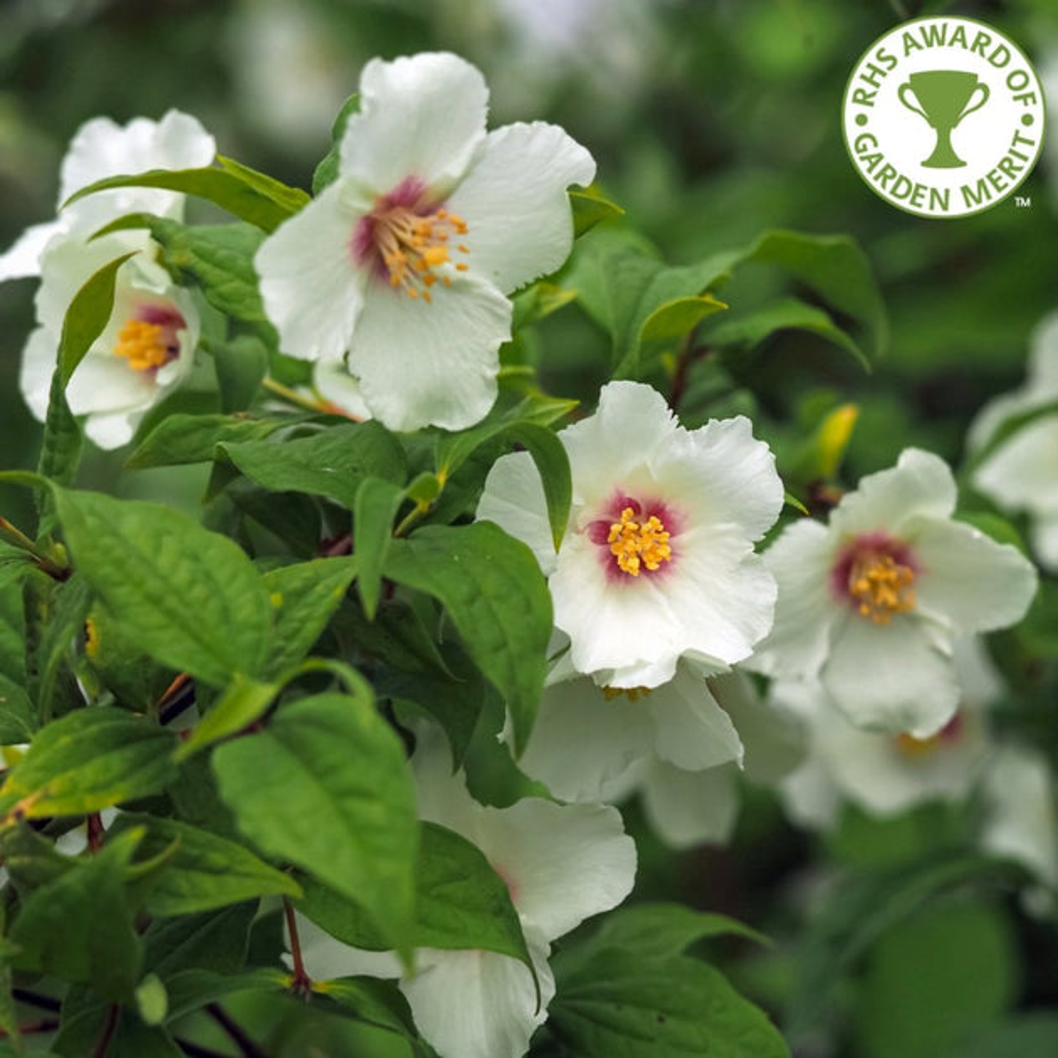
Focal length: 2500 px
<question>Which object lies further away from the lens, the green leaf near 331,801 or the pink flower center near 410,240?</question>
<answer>pink flower center</answer>
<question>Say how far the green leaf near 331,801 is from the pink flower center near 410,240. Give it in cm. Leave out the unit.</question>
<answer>8.3</answer>
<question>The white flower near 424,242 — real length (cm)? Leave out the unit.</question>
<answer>4.4</answer>
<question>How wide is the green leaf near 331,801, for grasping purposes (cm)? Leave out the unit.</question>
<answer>1.9</answer>
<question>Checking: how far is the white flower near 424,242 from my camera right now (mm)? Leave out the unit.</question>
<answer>323</answer>
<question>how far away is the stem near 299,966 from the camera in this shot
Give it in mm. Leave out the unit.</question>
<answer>324</answer>
